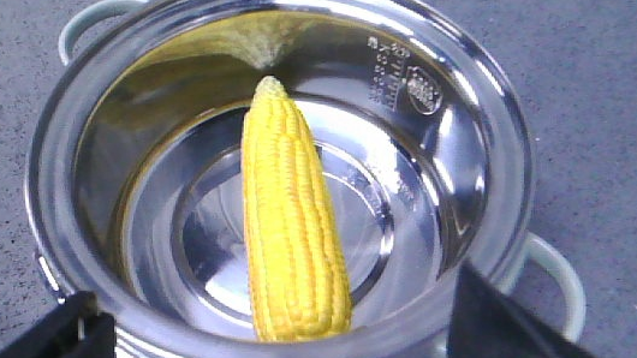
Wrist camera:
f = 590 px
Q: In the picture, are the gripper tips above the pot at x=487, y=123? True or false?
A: False
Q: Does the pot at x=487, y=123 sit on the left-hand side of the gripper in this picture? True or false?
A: False
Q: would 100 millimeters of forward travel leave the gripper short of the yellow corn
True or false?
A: True
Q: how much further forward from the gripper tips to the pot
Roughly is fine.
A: 179 millimeters
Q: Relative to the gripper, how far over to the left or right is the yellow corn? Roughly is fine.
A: Right: 7 millimeters
